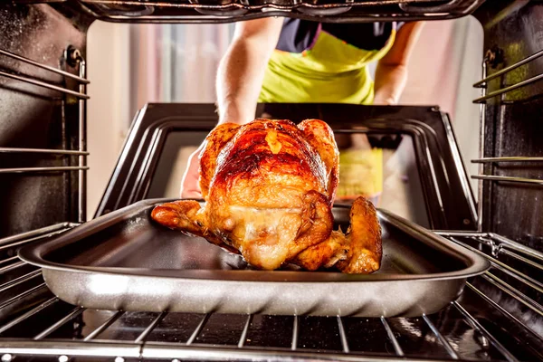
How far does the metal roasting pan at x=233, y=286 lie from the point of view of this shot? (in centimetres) 56.8 centimetres from the camera.
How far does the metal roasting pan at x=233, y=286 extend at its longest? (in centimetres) Around 38.0 centimetres long.
